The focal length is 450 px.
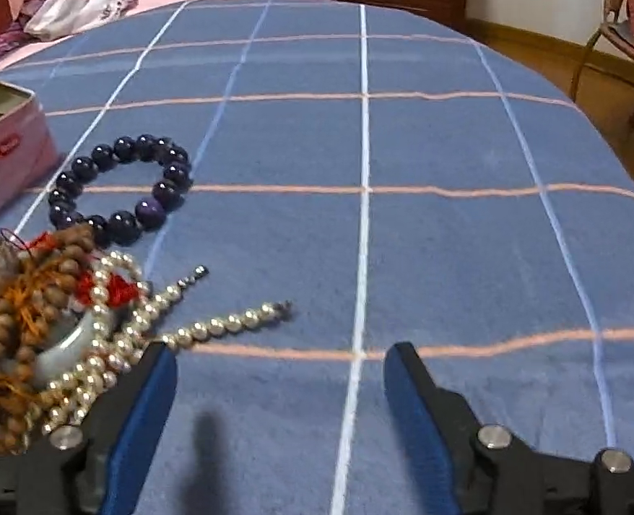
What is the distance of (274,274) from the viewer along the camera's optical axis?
18.2 centimetres

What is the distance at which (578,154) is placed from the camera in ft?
0.723

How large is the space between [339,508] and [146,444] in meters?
0.063

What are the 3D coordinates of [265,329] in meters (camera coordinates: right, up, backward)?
(-0.019, -0.027, -0.164)

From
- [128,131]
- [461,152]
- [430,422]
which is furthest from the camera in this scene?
[128,131]

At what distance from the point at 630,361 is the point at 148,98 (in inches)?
12.57

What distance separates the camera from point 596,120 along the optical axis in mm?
1313

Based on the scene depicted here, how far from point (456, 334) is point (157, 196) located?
14.9 cm

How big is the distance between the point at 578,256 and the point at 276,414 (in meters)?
0.142

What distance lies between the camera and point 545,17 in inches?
63.50

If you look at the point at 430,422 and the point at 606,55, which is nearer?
the point at 430,422

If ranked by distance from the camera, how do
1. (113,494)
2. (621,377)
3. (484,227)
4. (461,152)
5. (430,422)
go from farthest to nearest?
(461,152) > (484,227) > (621,377) > (430,422) > (113,494)

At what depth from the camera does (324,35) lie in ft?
1.080

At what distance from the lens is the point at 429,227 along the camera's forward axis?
19.3 centimetres

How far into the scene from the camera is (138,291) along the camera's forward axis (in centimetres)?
16.5

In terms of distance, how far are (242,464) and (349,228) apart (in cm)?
11.0

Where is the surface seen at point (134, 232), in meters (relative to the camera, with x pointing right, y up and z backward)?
(-0.085, 0.011, -0.195)

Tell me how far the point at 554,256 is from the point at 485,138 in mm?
90

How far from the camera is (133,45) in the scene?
342 mm

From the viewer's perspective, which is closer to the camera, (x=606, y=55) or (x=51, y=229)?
(x=51, y=229)

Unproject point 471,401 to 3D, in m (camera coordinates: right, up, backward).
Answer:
(0.052, -0.048, -0.136)

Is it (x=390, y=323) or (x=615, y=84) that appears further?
(x=615, y=84)

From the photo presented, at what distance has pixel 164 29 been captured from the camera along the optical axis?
1.164 ft
